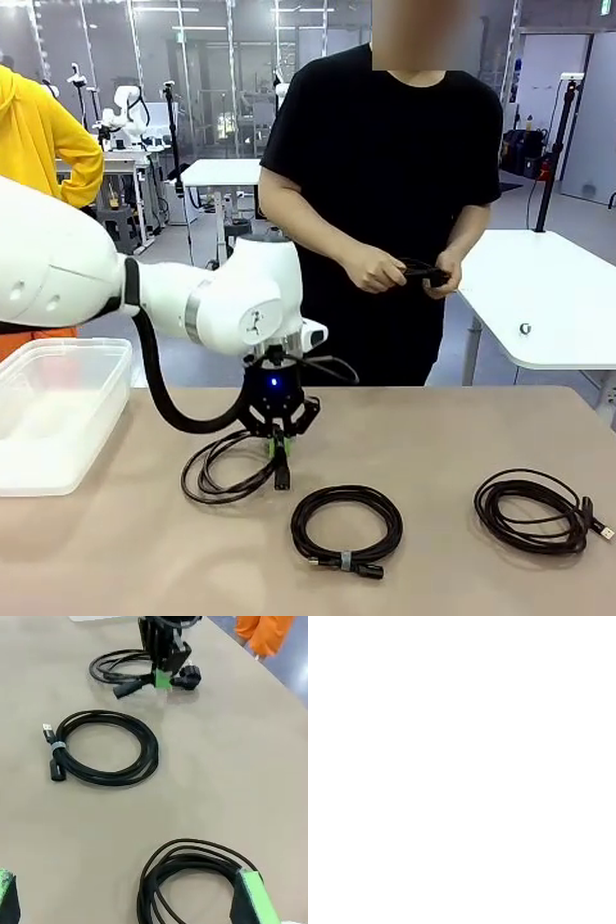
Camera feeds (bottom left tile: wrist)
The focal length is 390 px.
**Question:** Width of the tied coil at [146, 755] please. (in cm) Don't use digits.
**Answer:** Fifteen centimetres

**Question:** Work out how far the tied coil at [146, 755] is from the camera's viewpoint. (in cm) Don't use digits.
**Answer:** Fifty-three centimetres

